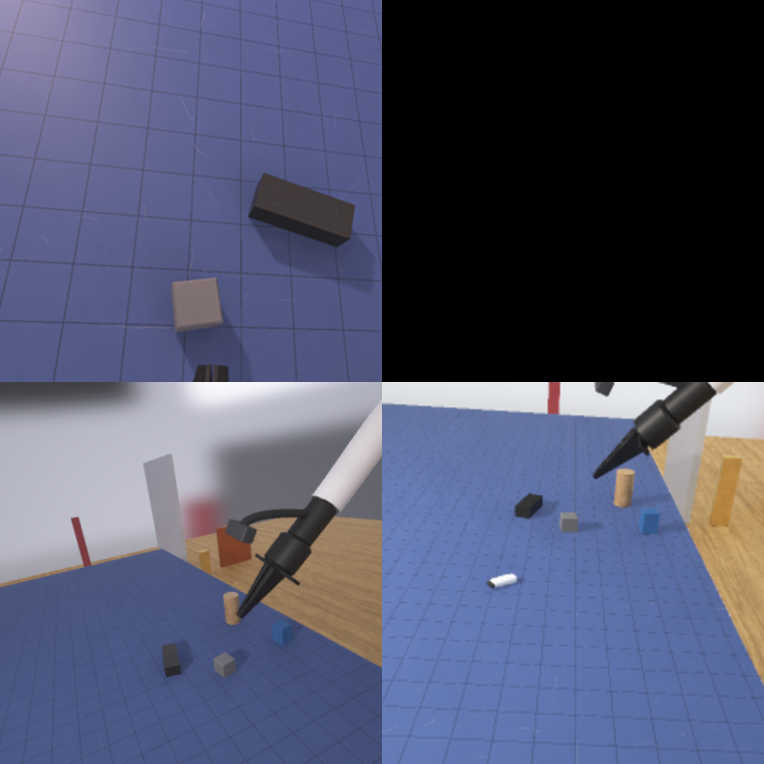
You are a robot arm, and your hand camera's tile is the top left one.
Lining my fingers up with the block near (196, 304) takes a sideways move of 0.7 in to the left.
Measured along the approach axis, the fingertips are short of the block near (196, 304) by 3.1 in.
